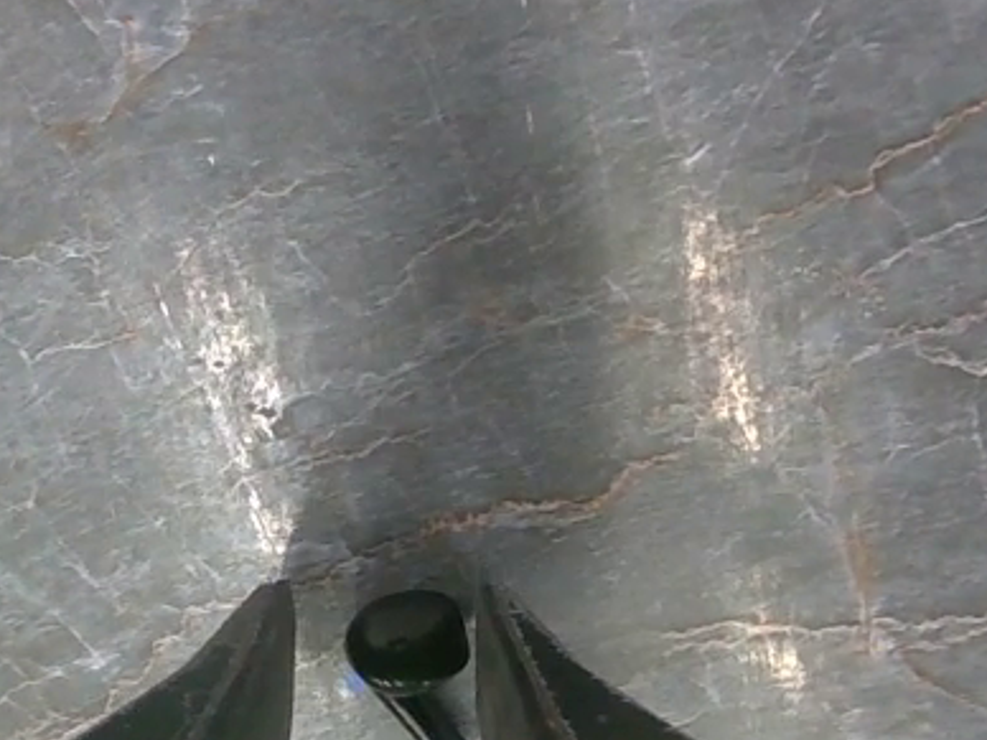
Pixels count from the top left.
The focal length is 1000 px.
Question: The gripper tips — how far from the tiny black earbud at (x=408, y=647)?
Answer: 7 millimetres

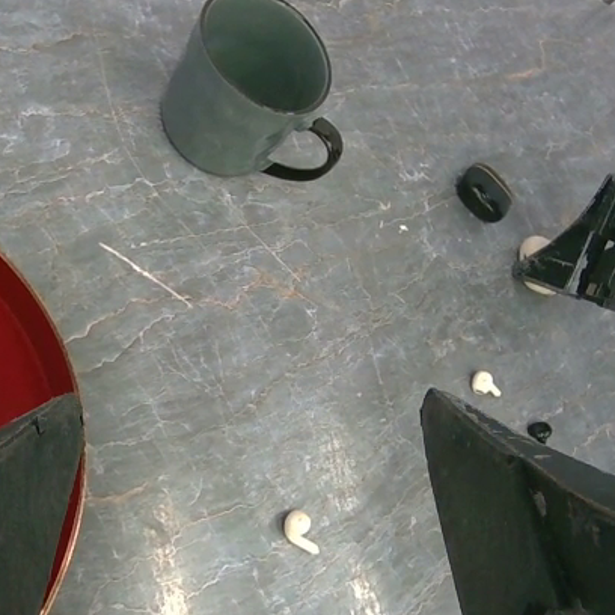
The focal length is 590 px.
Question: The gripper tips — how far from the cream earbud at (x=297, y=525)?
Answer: 242 millimetres

